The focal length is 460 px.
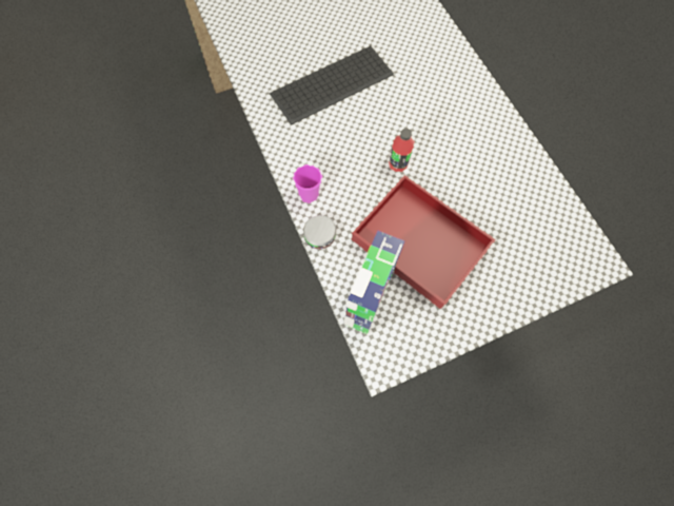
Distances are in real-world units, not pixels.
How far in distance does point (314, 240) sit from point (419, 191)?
31.0 cm

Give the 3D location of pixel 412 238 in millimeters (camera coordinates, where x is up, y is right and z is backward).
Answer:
(37, 195, -1195)

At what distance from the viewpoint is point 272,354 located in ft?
6.075

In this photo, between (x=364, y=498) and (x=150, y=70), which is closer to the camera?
(x=364, y=498)

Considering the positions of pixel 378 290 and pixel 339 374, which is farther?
pixel 339 374

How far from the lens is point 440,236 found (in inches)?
47.18

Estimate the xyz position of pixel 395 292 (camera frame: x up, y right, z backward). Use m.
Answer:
(-0.098, 0.145, -1.144)

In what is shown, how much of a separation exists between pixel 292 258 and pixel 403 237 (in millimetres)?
891

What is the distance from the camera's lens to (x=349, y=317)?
103.3 cm

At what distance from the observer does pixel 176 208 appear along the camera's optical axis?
2.088m

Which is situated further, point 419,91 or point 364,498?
point 364,498

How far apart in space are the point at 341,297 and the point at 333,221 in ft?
0.642

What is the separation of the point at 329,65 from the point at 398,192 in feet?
1.531

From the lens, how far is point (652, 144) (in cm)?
224.8

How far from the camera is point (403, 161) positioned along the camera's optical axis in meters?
1.225

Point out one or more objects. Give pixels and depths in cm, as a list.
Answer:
- tray (428,238): 119.6 cm
- keyboard (331,84): 136.0 cm
- box (372,281): 93.1 cm
- can (319,232): 116.3 cm

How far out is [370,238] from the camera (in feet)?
3.916

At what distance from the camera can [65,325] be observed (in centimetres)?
188.5
